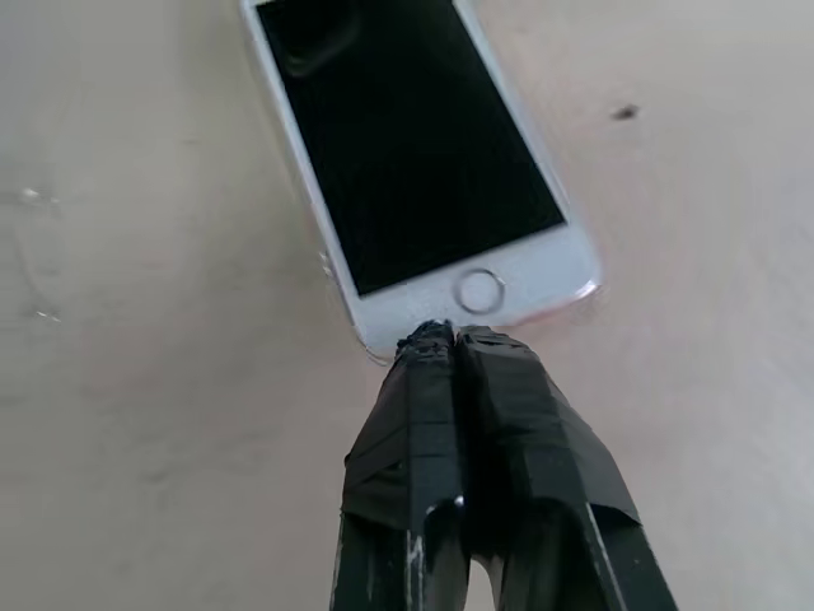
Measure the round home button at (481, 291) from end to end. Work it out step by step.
Real size ≈ 1.2 cm
Endpoints: (454, 291), (504, 291)
Size in the image = 504 - 454 = 50 px
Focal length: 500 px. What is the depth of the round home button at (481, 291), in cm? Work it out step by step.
Distance from the camera = focal length · real size / size in the image = 500 · 1.2 / 50 = 12.0 cm
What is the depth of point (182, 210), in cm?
13.3
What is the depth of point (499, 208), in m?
0.123
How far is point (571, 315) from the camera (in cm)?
12.6
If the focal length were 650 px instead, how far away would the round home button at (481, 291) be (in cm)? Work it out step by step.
Distance from the camera = focal length · real size / size in the image = 650 · 1.2 / 50 = 15.6 cm
